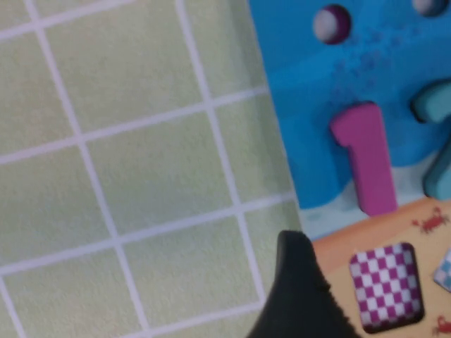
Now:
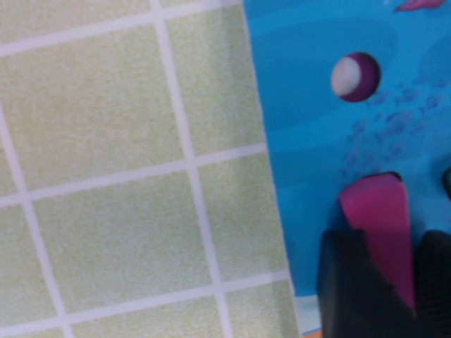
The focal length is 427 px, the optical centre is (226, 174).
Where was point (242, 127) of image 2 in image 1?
[248, 71]
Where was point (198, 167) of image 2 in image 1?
[214, 108]
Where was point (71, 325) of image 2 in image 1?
[122, 245]
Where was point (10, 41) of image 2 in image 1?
[61, 14]
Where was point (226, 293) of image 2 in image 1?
[245, 213]
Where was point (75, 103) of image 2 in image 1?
[114, 60]
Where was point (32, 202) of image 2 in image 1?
[86, 143]
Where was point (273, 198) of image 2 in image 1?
[278, 130]
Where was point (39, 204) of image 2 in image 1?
[92, 144]
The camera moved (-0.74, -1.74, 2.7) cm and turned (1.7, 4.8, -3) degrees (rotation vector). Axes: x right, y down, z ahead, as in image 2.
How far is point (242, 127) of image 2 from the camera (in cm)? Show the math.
Match in image 1: (248, 71)
Lens distortion: small
With the camera's turn undone = (248, 71) rotated by (-1.7, -4.8, 3) degrees = (217, 85)
Shift in y = 85 - 127 = -42 px
Pixels from centre = 85 - 174 = -89 px
Depth = (focal length * move down - pixels from centre * move ahead) / shift = (427 * (-1.74) - (-89) * 2.7) / (-42) = (-742.98 - (-240.3)) / (-42) = -502.68 / (-42) = 12.0 cm
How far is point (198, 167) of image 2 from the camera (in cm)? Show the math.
Match in image 1: (214, 108)
Lens distortion: small
With the camera's turn undone = (214, 108) rotated by (-1.7, -4.8, 3) degrees = (181, 119)
Shift in y = 119 - 167 = -48 px
Pixels from centre = 119 - 174 = -55 px
Depth = (focal length * move down - pixels from centre * move ahead) / shift = (427 * (-1.74) - (-55) * 2.7) / (-48) = (-742.98 - (-148.5)) / (-48) = -594.48 / (-48) = 12.4 cm
